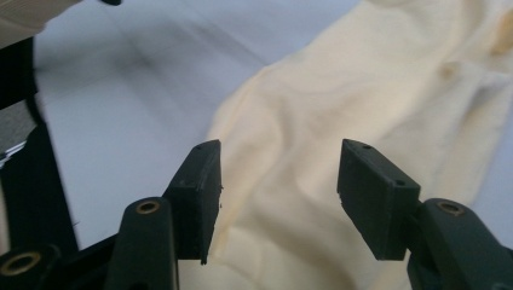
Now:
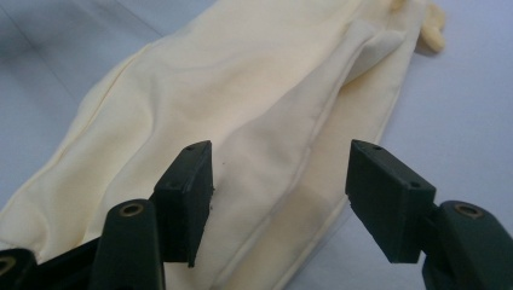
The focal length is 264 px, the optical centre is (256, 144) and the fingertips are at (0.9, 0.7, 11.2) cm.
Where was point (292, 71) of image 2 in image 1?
[394, 103]
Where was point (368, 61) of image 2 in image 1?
[479, 99]
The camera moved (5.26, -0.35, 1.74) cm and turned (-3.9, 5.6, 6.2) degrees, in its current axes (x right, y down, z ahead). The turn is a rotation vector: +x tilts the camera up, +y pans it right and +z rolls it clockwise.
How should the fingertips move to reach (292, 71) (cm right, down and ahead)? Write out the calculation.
In image 1: (394, 103)
Lens distortion: small
Corrected for the turn = (394, 103) rotated by (3.9, -5.6, -6.2) degrees = (358, 74)
Disparity in x = 358 − 292 = 66 px
Pixels from centre = 358 − 256 = 102 px
Depth = (focal length × move right − pixels from centre × move ahead) / disparity = (264 × 5.26 − 102 × 1.74) / 66 = (1388.64 − 177.48) / 66 = 1211.16 / 66 = 18.4 cm
Right of the camera = (x − centre x) × depth / focal length = (292 − 256) × 18.4 / 264 = 2.5 cm
Down from the camera = (y − centre y) × depth / focal length = (71 − 144) × 18.4 / 264 = -5.1 cm
From the fingertips = (right, down, depth) − fingertips = (2.5, -5.1, 18.4) − (0.9, 0.7, 11.2) = (1.6, -5.8, 7.2) cm
Would the fingertips close on that exact spot? no
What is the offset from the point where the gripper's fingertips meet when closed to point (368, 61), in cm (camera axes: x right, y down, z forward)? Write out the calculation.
In image 1: (479, 99)
Lens distortion: small
Corrected for the turn = (479, 99) rotated by (3.9, -5.6, -6.2) degrees = (435, 63)
Disparity in x = 435 − 368 = 67 px
Pixels from centre = 435 − 256 = 179 px
Depth = (focal length × move right − pixels from centre × move ahead) / disparity = (264 × 5.26 − 179 × 1.74) / 67 = (1388.64 − 311.46) / 67 = 1077.18 / 67 = 16.1 cm
Right of the camera = (x − centre x) × depth / focal length = (368 − 256) × 16.1 / 264 = 6.8 cm
Down from the camera = (y − centre y) × depth / focal length = (61 − 144) × 16.1 / 264 = -5.1 cm
From the fingertips = (right, down, depth) − fingertips = (6.8, -5.1, 16.1) − (0.9, 0.7, 11.2) = (5.9, -5.8, 4.9) cm
Would the fingertips close on that exact spot? no
